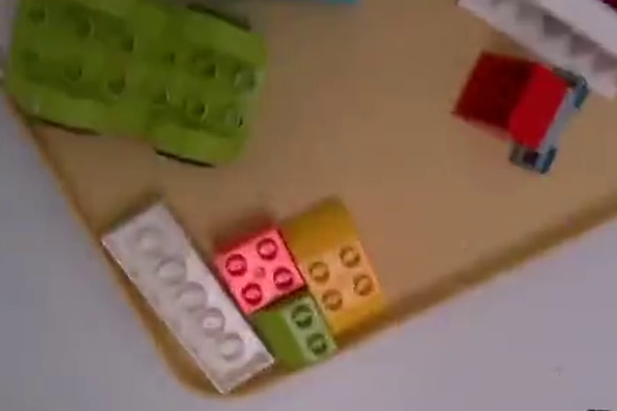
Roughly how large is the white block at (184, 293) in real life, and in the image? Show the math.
Actual span ≈ 9.9 cm
Edge pixels: (130, 220), (248, 377)
Span in pixels = √((248 - 130)² + (377 - 220)²) = 196 px
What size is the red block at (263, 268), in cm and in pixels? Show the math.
Actual span ≈ 3.3 cm
Edge pixels: (228, 287), (290, 255)
Span in pixels = √((290 - 228)² + (287 - 255)²) = 70 px
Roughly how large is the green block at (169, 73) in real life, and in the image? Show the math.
Actual span ≈ 9.6 cm
Edge pixels: (14, 30), (254, 97)
Span in pixels = √((254 - 14)² + (97 - 30)²) = 249 px
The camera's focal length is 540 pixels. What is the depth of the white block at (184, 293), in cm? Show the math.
Depth = focal length × actual span / span in pixels = 540 × 9.9 / 196 = 27.3 cm
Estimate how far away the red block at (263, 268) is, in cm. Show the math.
Depth = focal length × actual span / span in pixels = 540 × 3.3 / 70 = 25.5 cm
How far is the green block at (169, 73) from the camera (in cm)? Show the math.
Depth = focal length × actual span / span in pixels = 540 × 9.6 / 249 = 20.8 cm
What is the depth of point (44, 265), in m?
0.256
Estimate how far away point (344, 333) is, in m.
0.282
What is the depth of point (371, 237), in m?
0.279
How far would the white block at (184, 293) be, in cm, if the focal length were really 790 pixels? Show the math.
Depth = focal length × actual span / span in pixels = 790 × 9.9 / 196 = 39.9 cm
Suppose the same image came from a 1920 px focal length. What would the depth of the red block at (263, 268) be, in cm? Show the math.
Depth = focal length × actual span / span in pixels = 1920 × 3.3 / 70 = 90.5 cm
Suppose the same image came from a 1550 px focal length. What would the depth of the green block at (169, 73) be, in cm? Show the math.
Depth = focal length × actual span / span in pixels = 1550 × 9.6 / 249 = 59.8 cm
